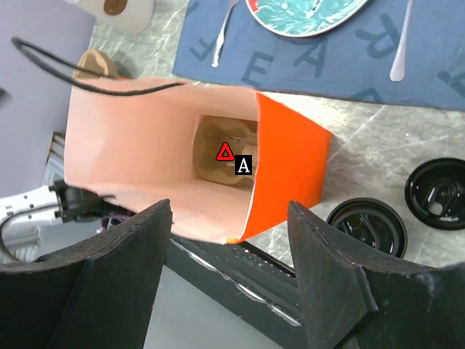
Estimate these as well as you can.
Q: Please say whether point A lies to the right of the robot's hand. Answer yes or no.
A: No
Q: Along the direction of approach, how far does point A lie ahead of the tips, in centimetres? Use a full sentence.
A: Looking down the gripper's axis, the fingertips are behind point A by 24.9cm.
